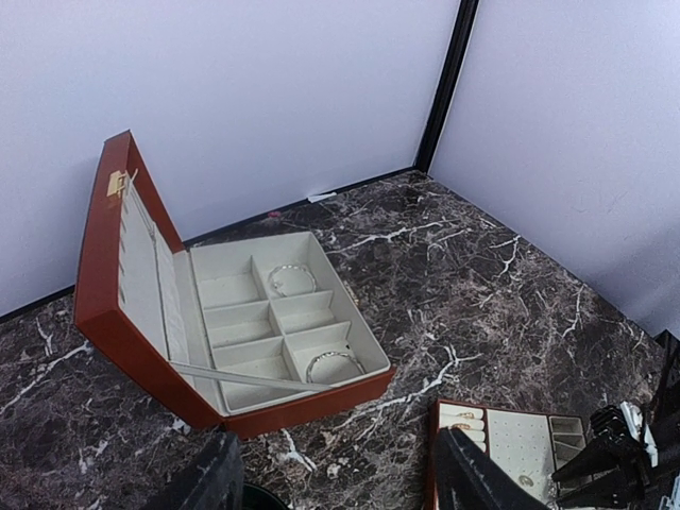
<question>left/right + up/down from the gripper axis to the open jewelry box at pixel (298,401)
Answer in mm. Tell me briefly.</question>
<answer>Move the gripper 33 mm left and 157 mm down.</answer>
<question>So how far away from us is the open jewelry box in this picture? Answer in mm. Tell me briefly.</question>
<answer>The open jewelry box sits about 310 mm away.</answer>
